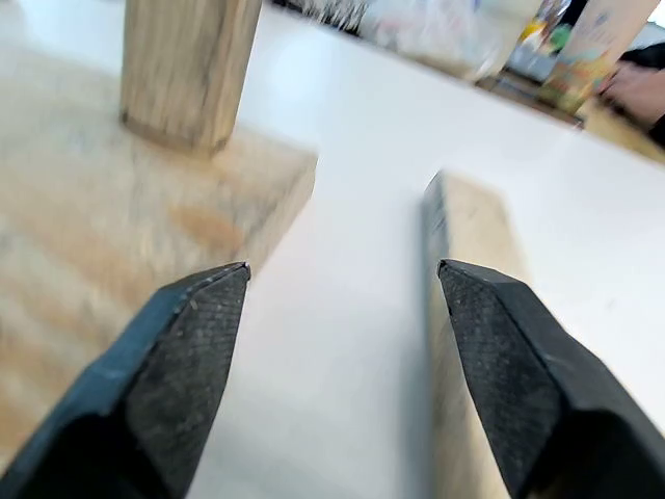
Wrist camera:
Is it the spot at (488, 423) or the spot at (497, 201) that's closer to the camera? The spot at (488, 423).
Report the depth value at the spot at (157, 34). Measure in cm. 12.2 centimetres.
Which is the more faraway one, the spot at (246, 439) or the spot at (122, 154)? The spot at (122, 154).
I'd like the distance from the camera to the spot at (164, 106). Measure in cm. 13.6 centimetres.
